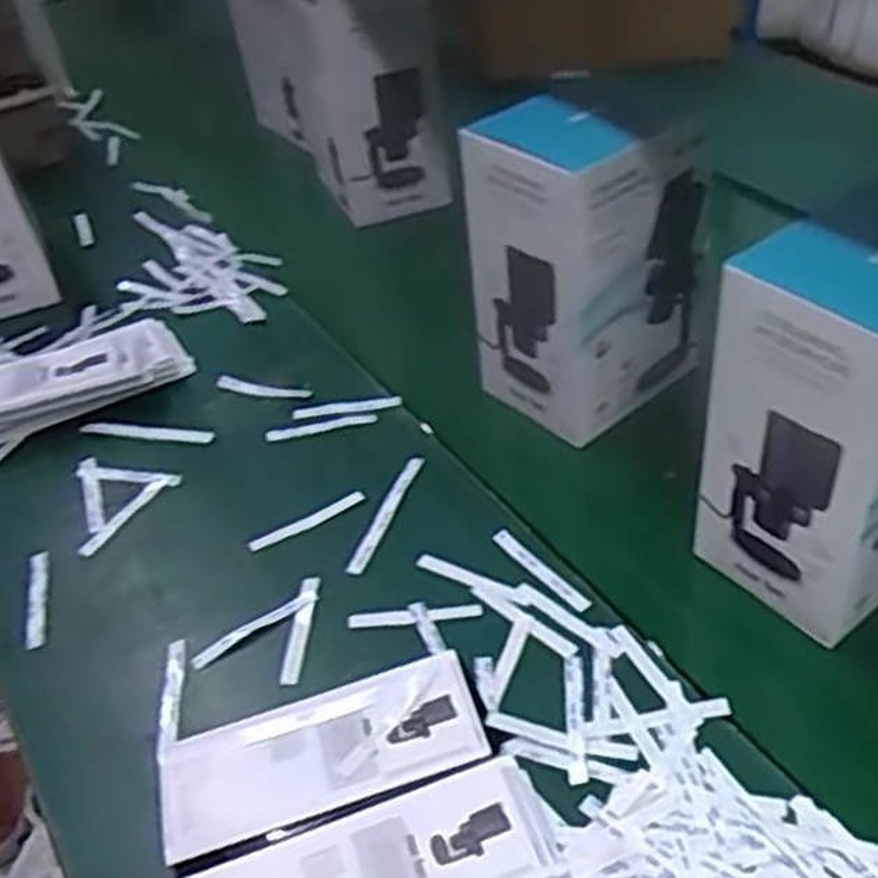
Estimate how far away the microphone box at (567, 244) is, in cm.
76.4
